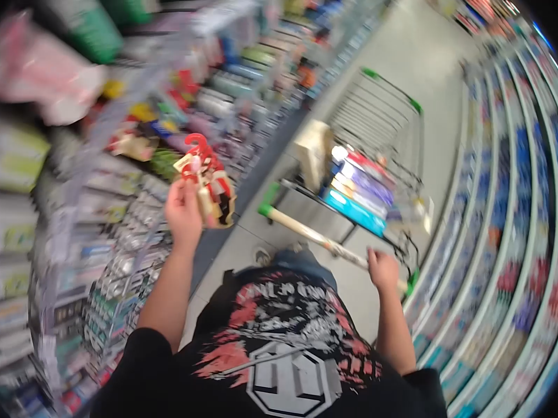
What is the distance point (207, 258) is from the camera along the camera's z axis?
1.185 meters

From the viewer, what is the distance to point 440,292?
1054 mm

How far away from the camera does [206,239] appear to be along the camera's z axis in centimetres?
105.3

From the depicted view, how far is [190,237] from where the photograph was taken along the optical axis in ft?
1.227

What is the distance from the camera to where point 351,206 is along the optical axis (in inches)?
24.00

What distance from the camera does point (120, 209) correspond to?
1.359 ft

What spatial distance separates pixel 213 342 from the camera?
0.220 m

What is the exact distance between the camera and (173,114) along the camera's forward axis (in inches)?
14.36

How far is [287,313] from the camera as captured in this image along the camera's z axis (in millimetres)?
306

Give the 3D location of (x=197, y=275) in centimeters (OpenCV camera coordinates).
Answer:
(-50.2, 41.3, 121.4)

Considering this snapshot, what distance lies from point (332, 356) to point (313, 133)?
1.762ft

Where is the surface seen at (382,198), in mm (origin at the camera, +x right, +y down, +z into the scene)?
(321, -34, 611)

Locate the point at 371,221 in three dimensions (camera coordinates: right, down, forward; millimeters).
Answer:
(283, 36, 611)

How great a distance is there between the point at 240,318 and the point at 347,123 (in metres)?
1.035
